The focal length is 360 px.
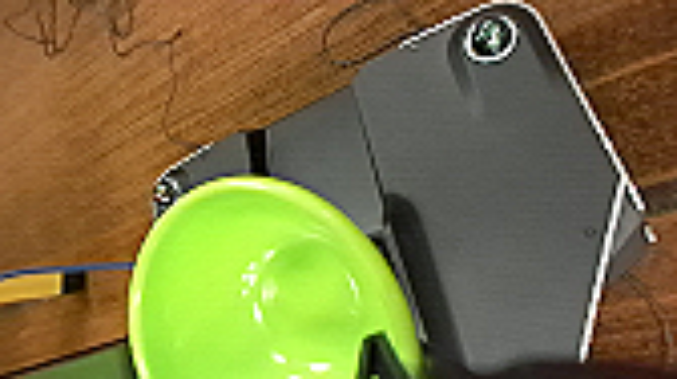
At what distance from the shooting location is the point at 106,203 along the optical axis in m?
1.07

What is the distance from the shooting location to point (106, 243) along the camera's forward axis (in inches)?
41.75

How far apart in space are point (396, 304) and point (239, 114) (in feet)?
2.65

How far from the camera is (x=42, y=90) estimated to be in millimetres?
1253

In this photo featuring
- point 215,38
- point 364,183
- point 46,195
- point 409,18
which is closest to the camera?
point 364,183

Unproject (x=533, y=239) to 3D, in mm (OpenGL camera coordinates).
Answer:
(196, -50, -363)

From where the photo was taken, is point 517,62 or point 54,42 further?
point 54,42

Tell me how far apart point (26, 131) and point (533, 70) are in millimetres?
1603

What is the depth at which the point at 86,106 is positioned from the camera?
1.14 meters

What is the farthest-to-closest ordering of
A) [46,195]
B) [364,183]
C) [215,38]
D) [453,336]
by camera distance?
[46,195]
[215,38]
[364,183]
[453,336]

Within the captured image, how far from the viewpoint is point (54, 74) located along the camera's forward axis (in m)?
1.23

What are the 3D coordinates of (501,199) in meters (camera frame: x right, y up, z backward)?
(0.174, -0.011, -0.386)

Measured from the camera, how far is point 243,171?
1.881ft

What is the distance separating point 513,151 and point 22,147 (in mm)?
1613

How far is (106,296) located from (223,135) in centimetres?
64.3

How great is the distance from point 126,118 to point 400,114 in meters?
0.92

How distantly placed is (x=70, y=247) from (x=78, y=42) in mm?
658

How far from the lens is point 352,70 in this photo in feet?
2.46

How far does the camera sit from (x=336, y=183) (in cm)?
51.7

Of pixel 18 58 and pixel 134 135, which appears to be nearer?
pixel 134 135

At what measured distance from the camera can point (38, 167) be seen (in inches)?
48.74

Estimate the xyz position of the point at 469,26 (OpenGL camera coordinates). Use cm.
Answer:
(15.7, 19.5, -43.3)

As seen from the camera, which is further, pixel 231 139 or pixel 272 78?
pixel 272 78
